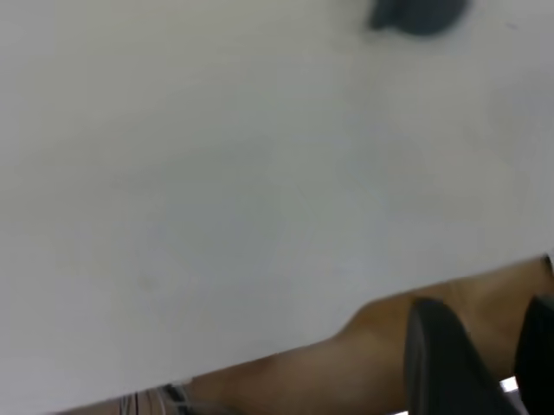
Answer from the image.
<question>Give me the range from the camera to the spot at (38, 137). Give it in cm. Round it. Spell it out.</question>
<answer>fifty-five centimetres</answer>
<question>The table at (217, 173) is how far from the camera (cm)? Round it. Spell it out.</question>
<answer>fifty-four centimetres</answer>
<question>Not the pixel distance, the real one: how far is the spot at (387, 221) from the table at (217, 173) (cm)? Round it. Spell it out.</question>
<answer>eighteen centimetres</answer>
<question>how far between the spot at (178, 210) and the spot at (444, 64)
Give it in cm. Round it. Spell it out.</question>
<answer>thirty-two centimetres</answer>
